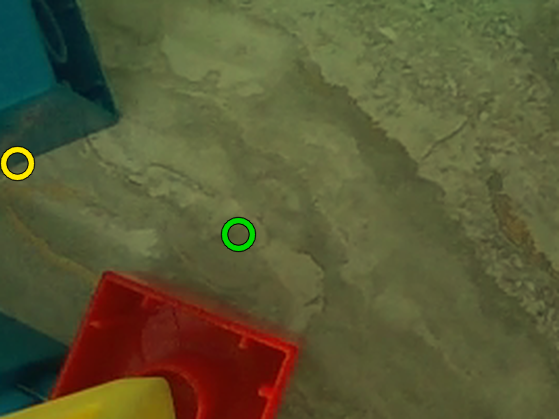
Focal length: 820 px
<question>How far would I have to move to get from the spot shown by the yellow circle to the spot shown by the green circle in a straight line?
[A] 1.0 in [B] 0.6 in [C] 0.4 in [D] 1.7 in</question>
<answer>D</answer>
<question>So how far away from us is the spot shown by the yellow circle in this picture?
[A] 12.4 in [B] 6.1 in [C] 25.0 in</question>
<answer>B</answer>
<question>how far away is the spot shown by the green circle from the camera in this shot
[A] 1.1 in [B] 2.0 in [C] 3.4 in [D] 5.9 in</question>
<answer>D</answer>
